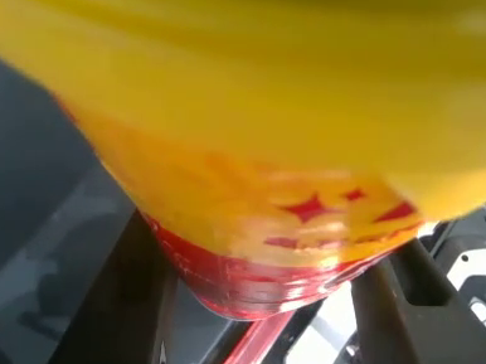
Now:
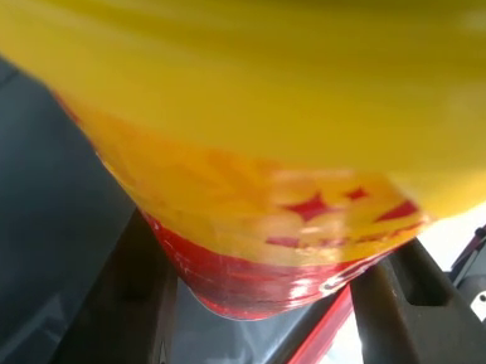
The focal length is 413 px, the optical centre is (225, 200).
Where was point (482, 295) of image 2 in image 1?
[464, 255]
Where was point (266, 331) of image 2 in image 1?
hidden
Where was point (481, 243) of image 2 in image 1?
hidden
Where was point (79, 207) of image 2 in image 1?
[39, 171]
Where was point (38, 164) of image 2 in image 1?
out of view
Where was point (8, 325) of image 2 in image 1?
out of view
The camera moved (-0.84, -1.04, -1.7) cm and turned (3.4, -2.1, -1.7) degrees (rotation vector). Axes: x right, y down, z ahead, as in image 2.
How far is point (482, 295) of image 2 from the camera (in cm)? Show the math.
In image 1: (464, 255)
Lens distortion: small
Corrected for the turn = (464, 255) rotated by (-3.4, 2.1, 1.7) degrees = (485, 289)
Parallax in y = 289 - 295 = -6 px, too small to triangulate
Depth ≈ 35.2 cm
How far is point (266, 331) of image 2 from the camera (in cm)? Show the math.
In image 1: hidden, so can't triangulate
Depth ≈ 25.0 cm
